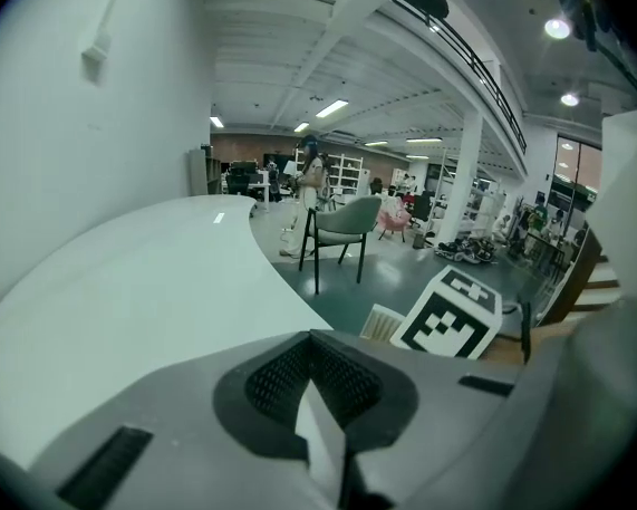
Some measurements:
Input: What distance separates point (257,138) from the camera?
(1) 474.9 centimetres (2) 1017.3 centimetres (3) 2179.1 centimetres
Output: 1
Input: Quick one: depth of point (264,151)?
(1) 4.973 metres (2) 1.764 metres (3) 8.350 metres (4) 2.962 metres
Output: 1
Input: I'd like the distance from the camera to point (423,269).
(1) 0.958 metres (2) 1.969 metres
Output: 2
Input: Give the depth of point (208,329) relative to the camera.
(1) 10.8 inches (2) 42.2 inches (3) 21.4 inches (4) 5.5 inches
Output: 4
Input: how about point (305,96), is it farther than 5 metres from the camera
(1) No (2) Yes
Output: 1
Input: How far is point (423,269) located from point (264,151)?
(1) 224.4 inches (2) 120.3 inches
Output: 1
